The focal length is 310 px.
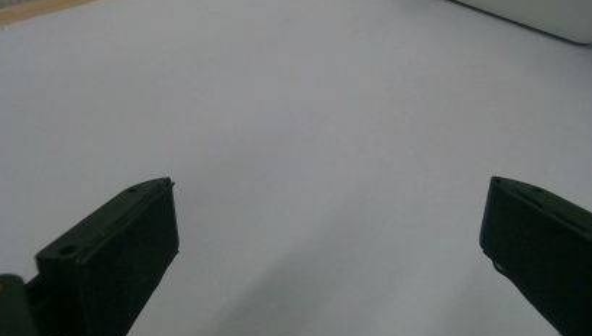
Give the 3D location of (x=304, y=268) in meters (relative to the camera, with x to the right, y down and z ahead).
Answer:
(0.004, 0.047, 0.146)

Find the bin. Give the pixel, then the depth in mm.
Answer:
[539,10], 296 mm

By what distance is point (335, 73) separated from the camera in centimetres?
24.9

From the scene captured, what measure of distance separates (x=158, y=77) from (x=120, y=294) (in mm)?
209

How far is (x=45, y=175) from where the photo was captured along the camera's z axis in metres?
0.174

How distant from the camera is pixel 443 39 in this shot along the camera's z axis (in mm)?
291

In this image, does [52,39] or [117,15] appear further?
[117,15]

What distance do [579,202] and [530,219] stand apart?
148 millimetres

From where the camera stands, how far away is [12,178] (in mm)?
172

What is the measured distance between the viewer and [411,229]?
161 mm

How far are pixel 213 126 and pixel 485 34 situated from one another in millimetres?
275

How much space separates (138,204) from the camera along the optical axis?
73mm

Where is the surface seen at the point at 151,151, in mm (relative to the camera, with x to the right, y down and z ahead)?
(-88, -10, 189)

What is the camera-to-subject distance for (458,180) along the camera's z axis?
0.184 meters

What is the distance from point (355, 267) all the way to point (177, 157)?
11.9 cm

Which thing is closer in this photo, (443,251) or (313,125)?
(443,251)

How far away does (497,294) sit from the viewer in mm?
141

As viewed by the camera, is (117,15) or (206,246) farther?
(117,15)
